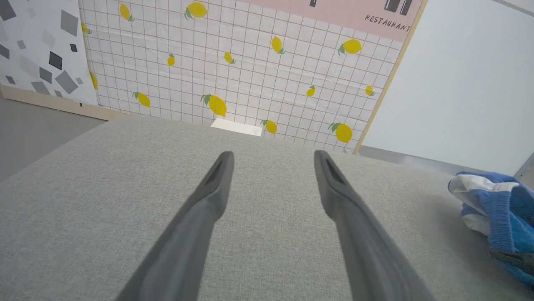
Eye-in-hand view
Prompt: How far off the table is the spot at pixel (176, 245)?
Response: 5.6 in

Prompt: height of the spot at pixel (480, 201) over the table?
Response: 2.6 in

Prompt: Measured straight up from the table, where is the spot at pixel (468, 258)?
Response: 0.0 in

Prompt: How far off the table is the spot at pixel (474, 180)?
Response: 3.0 in

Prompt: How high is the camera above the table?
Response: 8.0 in

